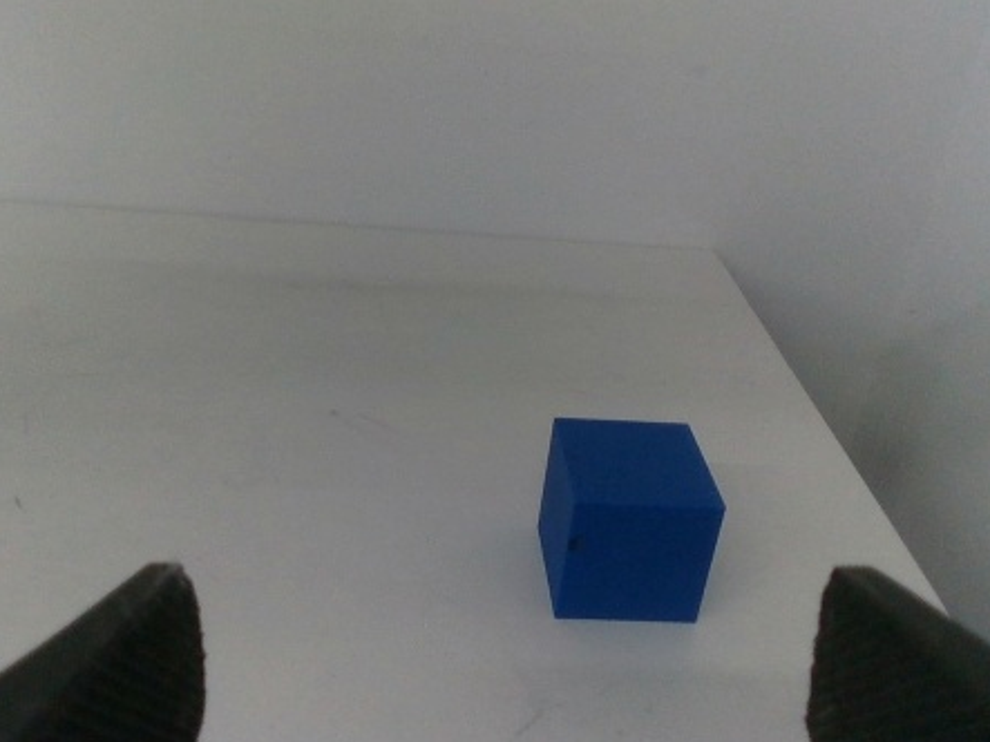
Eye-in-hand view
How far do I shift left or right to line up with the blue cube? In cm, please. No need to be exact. right by 5
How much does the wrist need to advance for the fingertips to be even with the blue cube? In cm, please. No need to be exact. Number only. 19
